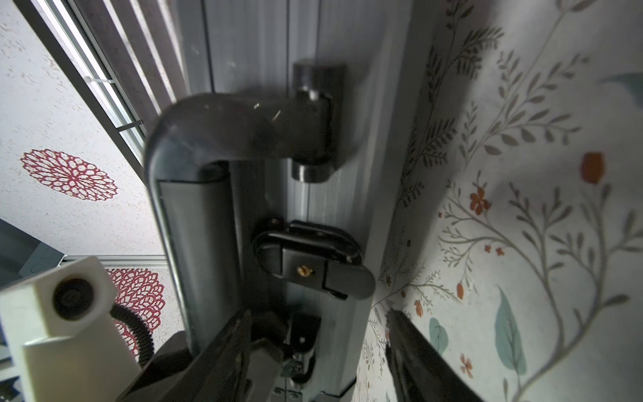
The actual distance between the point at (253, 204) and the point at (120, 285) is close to 42 inches.
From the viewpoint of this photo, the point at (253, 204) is 4 inches away.
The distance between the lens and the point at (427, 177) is 7 inches.
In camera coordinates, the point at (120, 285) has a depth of 33 inches.
